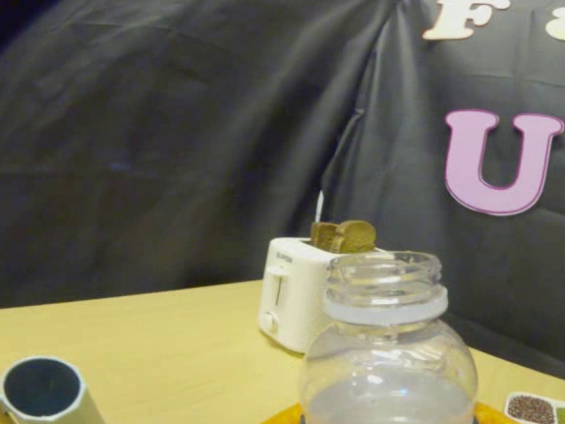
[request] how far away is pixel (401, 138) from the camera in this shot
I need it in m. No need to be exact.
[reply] 0.95m.
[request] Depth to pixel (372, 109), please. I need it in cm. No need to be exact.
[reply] 105cm.
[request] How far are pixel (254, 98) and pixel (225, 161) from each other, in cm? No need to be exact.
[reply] 24cm.
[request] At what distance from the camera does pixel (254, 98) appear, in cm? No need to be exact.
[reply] 96cm.
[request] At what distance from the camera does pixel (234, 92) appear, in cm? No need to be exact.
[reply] 92cm.
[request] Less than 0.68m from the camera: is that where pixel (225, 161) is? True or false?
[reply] False.
